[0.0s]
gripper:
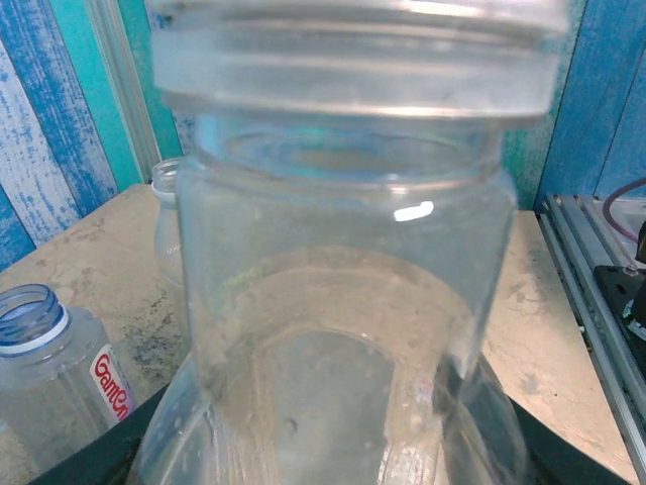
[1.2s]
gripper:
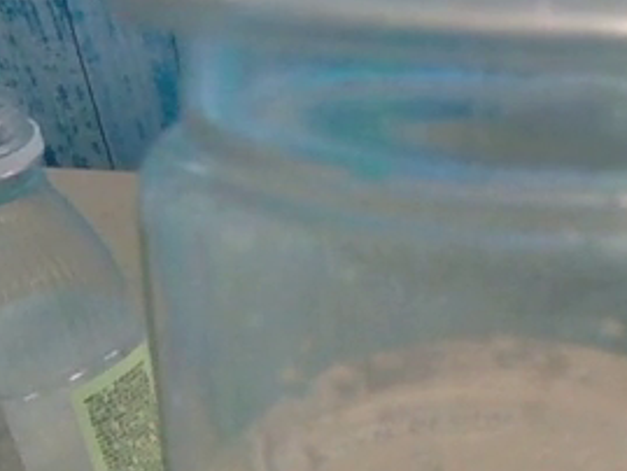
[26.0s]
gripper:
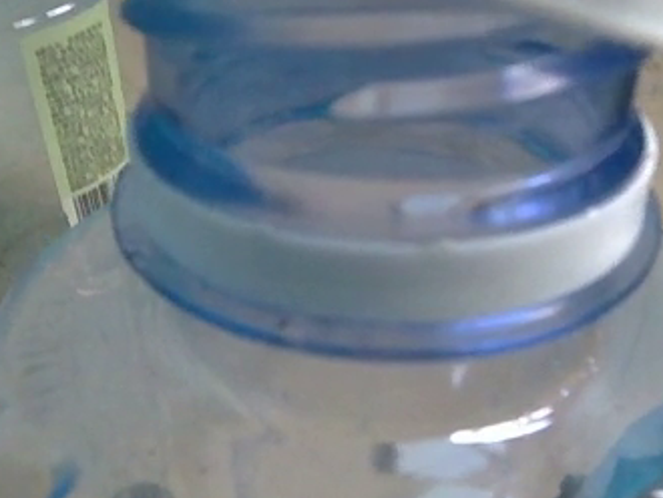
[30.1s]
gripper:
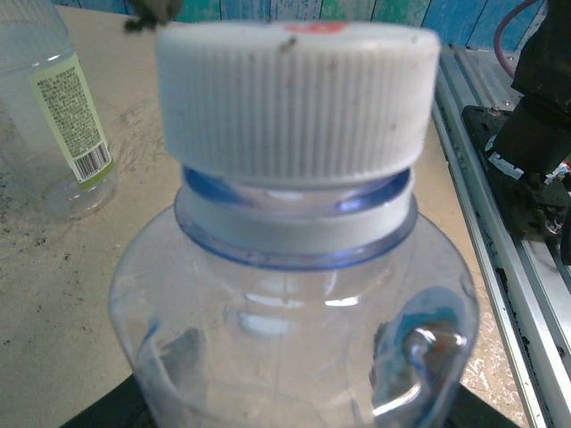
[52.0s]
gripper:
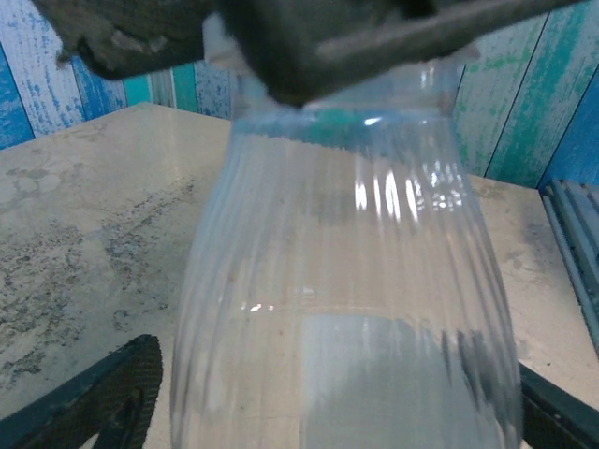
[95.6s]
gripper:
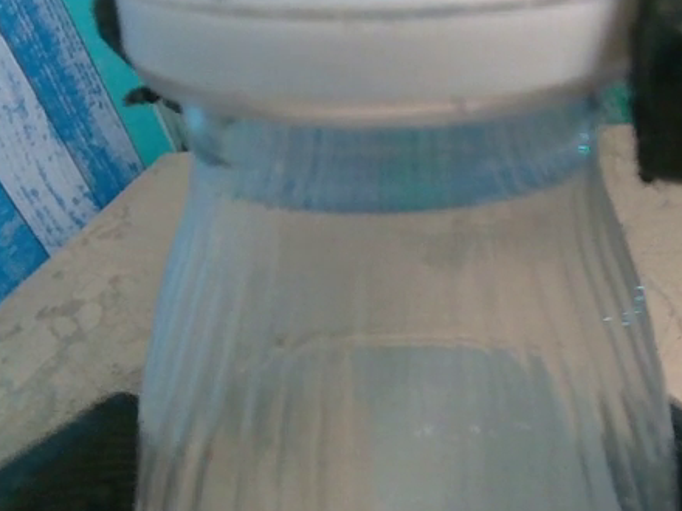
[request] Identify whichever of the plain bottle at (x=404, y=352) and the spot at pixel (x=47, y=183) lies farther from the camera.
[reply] When the plain bottle at (x=404, y=352) and the spot at pixel (x=47, y=183) are compared by camera distance, the farther is the spot at pixel (x=47, y=183).
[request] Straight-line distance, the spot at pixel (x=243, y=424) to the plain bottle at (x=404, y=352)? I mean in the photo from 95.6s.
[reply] From the spot at pixel (x=243, y=424) to the plain bottle at (x=404, y=352) it is 21 mm.
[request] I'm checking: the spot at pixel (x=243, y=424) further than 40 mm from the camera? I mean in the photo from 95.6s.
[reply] yes
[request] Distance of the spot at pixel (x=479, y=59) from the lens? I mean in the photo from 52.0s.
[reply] The spot at pixel (x=479, y=59) lies at roughly 523 mm from the camera.
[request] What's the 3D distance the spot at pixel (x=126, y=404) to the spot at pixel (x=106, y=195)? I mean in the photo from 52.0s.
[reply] The spot at pixel (x=106, y=195) lies at a distance from the spot at pixel (x=126, y=404) of about 395 mm.
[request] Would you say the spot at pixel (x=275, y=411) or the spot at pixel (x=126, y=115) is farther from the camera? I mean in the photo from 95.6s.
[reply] Of the spot at pixel (x=275, y=411) and the spot at pixel (x=126, y=115), the one with the larger depth is the spot at pixel (x=126, y=115).
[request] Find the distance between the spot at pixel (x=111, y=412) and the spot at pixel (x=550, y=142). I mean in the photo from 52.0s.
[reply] Straight-line distance, the spot at pixel (x=111, y=412) to the spot at pixel (x=550, y=142): 653 mm.
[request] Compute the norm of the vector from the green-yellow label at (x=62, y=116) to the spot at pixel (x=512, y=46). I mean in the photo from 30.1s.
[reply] The spot at pixel (x=512, y=46) lies at a distance from the green-yellow label at (x=62, y=116) of about 646 mm.
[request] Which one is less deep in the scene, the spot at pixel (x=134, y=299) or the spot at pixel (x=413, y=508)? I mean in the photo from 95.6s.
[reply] Between the spot at pixel (x=134, y=299) and the spot at pixel (x=413, y=508), the one more in the foreground is the spot at pixel (x=413, y=508).
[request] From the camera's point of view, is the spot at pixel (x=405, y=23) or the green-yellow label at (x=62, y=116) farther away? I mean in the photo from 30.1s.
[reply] Given the green-yellow label at (x=62, y=116) and the spot at pixel (x=405, y=23), the farther one from the lens is the spot at pixel (x=405, y=23).
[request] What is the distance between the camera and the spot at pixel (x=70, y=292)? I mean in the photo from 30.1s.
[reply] The estimated depth of the spot at pixel (x=70, y=292) from the camera is 228 mm.
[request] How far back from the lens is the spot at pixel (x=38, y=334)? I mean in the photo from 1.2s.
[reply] The spot at pixel (x=38, y=334) has a depth from the camera of 290 mm.
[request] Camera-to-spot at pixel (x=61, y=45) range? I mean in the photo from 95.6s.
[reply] From the look of it, the spot at pixel (x=61, y=45) is 709 mm from the camera.
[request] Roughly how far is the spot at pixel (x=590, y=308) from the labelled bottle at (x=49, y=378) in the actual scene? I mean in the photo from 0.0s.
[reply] From the spot at pixel (x=590, y=308) to the labelled bottle at (x=49, y=378) it is 485 mm.
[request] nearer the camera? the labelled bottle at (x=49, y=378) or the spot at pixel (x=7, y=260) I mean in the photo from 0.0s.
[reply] From the camera's viewpoint, the closer of the labelled bottle at (x=49, y=378) and the spot at pixel (x=7, y=260) is the labelled bottle at (x=49, y=378).
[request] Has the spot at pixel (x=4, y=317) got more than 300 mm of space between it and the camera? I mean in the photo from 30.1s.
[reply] no
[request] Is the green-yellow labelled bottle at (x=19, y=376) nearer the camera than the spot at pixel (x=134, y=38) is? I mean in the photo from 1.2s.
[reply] yes
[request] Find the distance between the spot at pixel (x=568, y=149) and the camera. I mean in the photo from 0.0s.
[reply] The spot at pixel (x=568, y=149) lies at roughly 592 mm from the camera.
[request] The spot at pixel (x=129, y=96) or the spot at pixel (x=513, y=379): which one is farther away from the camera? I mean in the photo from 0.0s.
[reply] Of the spot at pixel (x=129, y=96) and the spot at pixel (x=513, y=379), the one farther from the camera is the spot at pixel (x=129, y=96).
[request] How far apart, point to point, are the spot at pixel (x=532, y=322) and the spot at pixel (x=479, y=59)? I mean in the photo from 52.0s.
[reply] Straight-line distance, the spot at pixel (x=532, y=322) to the spot at pixel (x=479, y=59): 391 mm.
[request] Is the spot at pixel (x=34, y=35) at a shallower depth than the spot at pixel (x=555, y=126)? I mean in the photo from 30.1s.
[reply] yes
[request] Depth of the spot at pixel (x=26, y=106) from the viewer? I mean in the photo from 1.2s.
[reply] From where the picture was taken, the spot at pixel (x=26, y=106) is about 807 mm away.
